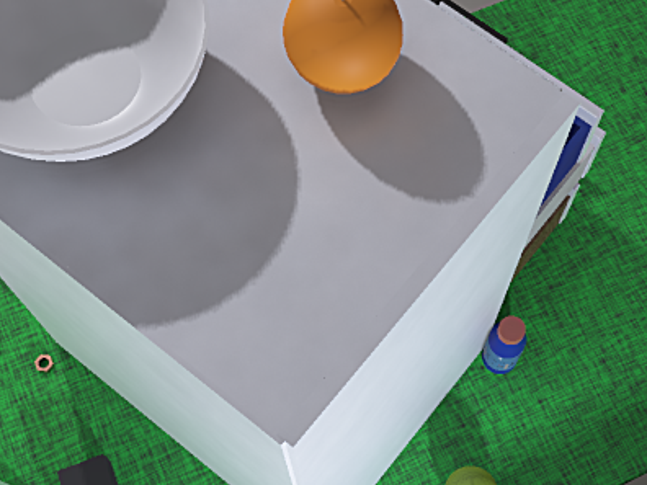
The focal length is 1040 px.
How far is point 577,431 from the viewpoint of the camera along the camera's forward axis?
47.69 inches

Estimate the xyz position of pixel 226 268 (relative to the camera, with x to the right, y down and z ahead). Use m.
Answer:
(-0.064, 0.017, 0.693)

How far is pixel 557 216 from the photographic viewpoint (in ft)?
4.109

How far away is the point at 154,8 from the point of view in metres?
0.751

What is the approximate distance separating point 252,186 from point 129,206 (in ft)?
0.272

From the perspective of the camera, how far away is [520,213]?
824 millimetres

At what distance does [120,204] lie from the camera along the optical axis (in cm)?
71.4

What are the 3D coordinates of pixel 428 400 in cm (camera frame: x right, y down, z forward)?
(11.4, 17.1, 111.7)

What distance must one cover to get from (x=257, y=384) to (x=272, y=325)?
4.0 cm

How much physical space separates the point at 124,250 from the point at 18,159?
10.2cm

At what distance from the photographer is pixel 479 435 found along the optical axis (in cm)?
121.3

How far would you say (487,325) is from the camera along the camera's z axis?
1141mm

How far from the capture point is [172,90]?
2.374ft

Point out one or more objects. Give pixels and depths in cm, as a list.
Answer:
- bottle (504, 345): 116.3 cm
